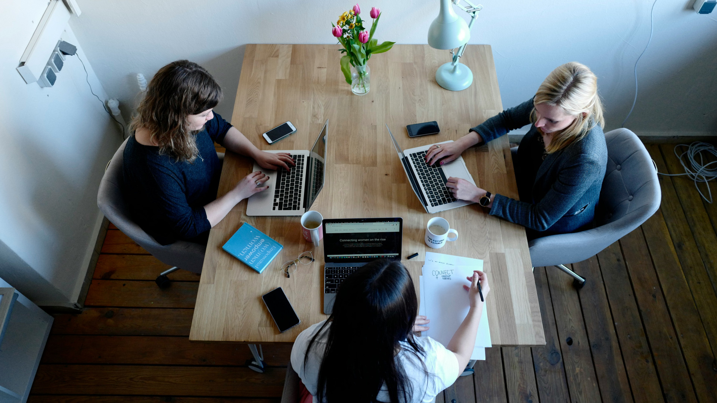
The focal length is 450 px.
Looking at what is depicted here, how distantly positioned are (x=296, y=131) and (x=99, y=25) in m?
1.19

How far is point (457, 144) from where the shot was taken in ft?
5.92

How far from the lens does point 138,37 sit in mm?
2252

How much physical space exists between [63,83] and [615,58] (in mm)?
2805

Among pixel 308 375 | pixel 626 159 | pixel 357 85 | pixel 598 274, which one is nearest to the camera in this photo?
pixel 308 375

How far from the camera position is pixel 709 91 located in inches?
99.2

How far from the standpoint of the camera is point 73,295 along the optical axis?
2.26 meters

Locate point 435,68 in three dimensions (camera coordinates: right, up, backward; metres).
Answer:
(0.36, 0.63, -2.13)

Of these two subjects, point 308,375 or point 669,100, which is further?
point 669,100

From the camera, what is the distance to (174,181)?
5.09ft

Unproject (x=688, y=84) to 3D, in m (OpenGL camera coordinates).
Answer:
(1.83, 0.65, -2.48)

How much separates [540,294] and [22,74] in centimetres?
262

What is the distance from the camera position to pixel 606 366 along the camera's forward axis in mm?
2115

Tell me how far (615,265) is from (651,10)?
1.28 m

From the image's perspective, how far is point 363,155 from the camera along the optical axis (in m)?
1.83

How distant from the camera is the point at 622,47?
229cm

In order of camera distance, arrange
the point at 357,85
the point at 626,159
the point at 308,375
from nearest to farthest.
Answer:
the point at 308,375 < the point at 626,159 < the point at 357,85

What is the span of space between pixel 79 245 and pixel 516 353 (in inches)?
89.4

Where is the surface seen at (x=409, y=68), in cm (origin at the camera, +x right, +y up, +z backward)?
(24, 63, -213)

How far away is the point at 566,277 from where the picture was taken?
7.82ft

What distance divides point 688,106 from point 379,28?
190 cm

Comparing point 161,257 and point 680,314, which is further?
point 680,314
